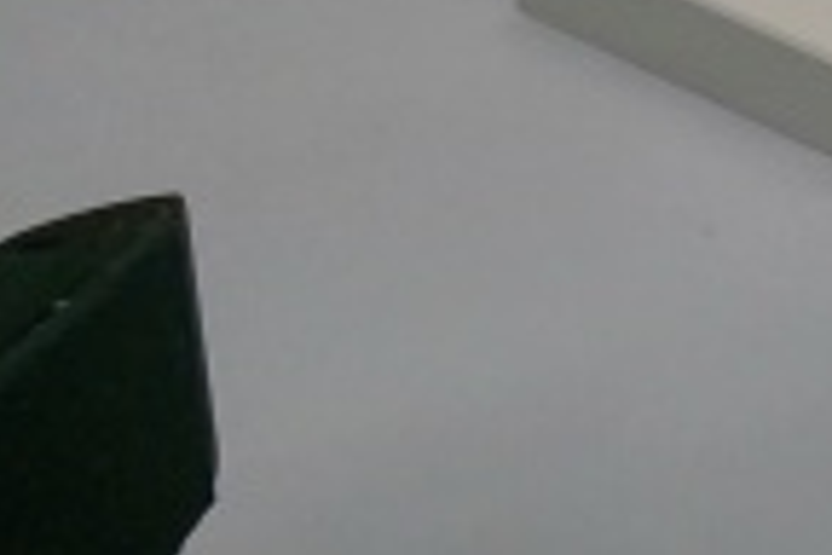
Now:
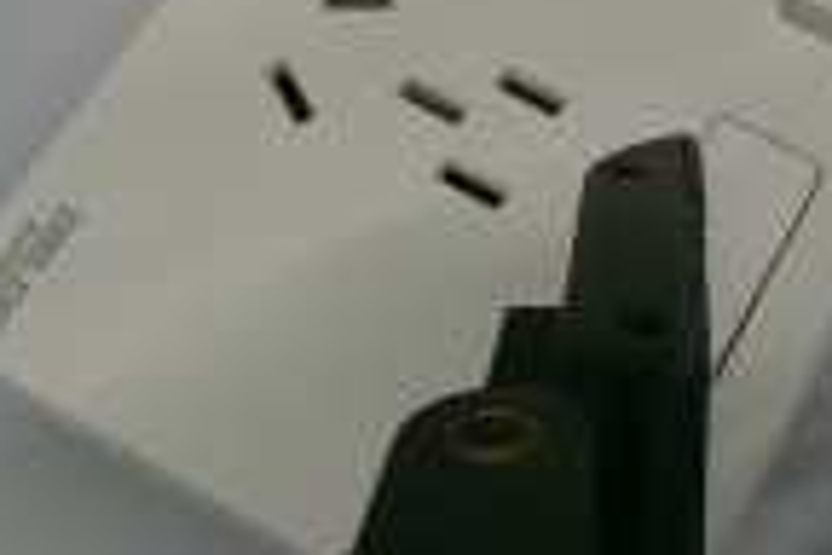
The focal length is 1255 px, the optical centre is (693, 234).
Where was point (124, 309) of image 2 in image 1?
out of view
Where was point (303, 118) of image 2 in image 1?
out of view
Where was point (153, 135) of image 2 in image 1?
out of view
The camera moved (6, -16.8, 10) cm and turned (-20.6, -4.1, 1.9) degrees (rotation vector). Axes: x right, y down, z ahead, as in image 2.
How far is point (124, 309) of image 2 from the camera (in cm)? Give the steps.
Match in image 1: out of view, so can't triangulate
Estimated depth ≈ 13.2 cm
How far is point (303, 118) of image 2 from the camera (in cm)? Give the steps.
Match in image 1: out of view, so can't triangulate
Estimated depth ≈ 14.0 cm
